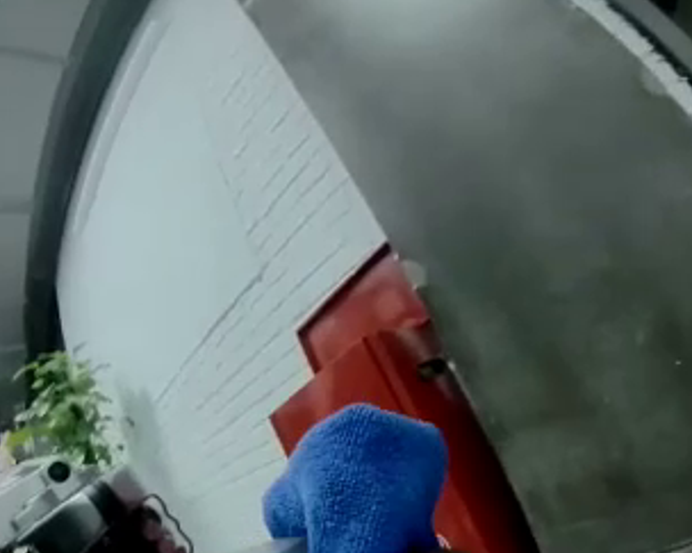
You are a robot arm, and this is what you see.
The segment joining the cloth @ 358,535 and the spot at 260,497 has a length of 121.6 cm.
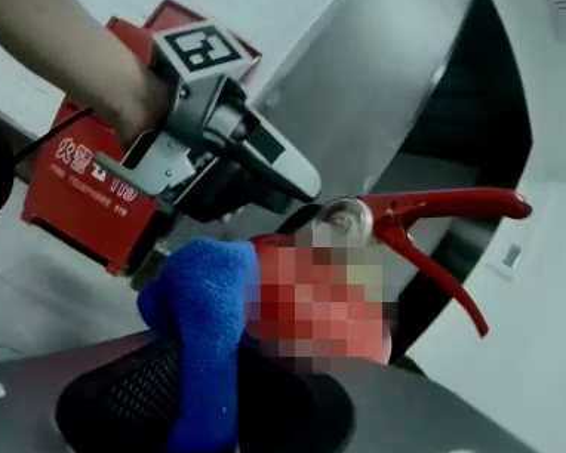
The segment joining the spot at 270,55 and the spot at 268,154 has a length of 69.2 cm.
